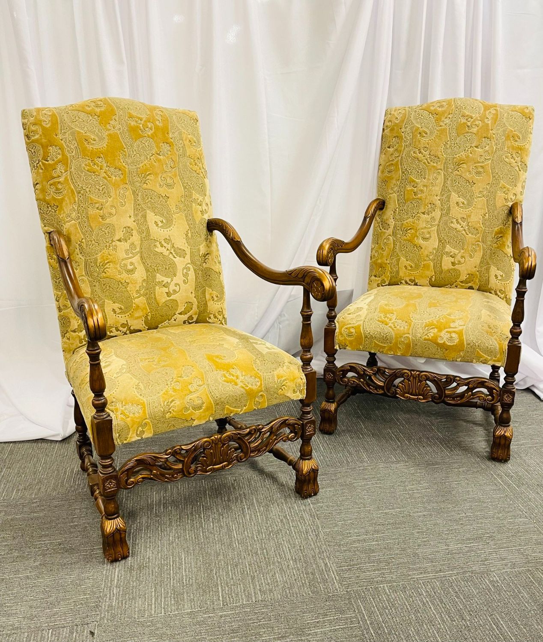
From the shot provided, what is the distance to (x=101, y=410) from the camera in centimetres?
144

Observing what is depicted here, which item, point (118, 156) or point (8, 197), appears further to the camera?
point (8, 197)

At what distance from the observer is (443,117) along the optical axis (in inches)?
92.9

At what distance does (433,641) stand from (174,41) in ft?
7.71

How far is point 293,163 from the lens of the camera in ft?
8.70

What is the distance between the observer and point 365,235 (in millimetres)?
2396

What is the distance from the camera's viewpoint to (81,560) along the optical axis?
62.4 inches

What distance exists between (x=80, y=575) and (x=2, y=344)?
121 centimetres

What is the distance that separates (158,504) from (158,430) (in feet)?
1.52

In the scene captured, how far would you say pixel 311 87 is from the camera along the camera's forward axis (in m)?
2.60

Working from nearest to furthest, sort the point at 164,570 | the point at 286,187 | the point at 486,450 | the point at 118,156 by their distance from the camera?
the point at 164,570, the point at 118,156, the point at 486,450, the point at 286,187

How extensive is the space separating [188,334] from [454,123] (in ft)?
4.78

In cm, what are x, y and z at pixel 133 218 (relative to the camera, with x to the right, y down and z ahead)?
(-46, -34, 184)

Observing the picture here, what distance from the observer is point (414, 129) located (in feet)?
7.82

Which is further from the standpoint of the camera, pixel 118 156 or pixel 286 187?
pixel 286 187

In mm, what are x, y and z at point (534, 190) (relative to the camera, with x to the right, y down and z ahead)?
(1288, -638, 2729)

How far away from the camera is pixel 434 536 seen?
1.67 metres

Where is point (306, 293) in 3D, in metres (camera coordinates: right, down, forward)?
(0.11, -0.08, 1.68)

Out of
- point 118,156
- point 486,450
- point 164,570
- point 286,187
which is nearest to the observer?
point 164,570

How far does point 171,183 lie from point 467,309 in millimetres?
1159

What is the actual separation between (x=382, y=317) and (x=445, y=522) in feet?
2.41

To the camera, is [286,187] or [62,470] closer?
[62,470]

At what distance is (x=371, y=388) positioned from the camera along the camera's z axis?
86.7 inches
